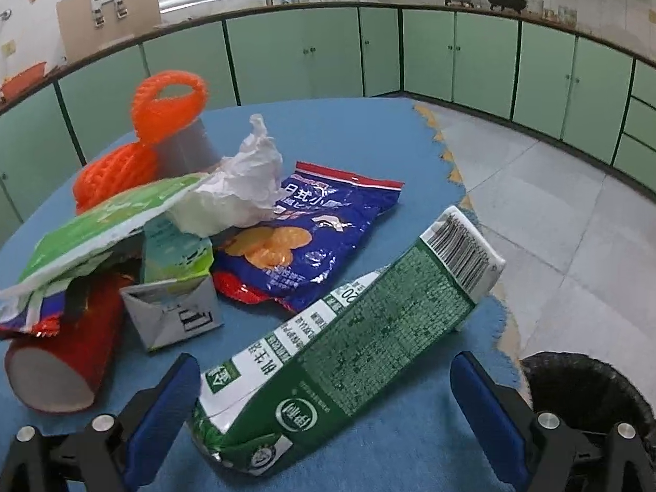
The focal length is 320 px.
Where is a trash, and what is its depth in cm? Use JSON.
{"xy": [271, 404], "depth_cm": 10.2}
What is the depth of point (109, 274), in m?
0.158
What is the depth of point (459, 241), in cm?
12.0
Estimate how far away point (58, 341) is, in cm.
10.4
